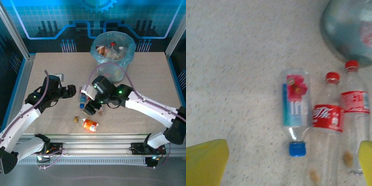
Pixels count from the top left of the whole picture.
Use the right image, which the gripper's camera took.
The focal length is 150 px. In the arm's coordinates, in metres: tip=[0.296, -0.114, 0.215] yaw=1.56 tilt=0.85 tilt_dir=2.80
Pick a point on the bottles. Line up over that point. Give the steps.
Bottles: pixel (327, 116)
Where the gripper would land: (254, 143)
Gap right in the picture ~ 0.120 m
Gap up in the picture ~ 0.048 m
Picture right, in the arm's axes = (cos(yaw), sin(yaw)) = (cos(1.56), sin(1.56)) = (0.011, 1.000)
Picture up, in the arm's axes = (-sin(yaw), cos(yaw)) = (-1.000, 0.011)
Move = gap right * picture right + gap up * picture up = 0.120 * (0.011, 1.000) + 0.048 * (-1.000, 0.011) = (-0.047, 0.121) m
Goal = tip + move = (0.296, -0.114) + (-0.047, 0.121) = (0.249, 0.007) m
Distance to move = sqrt((-0.047)**2 + 0.121**2) = 0.130 m
Lined up before the move (within 0.02 m)? 0.130 >= 0.02, so no
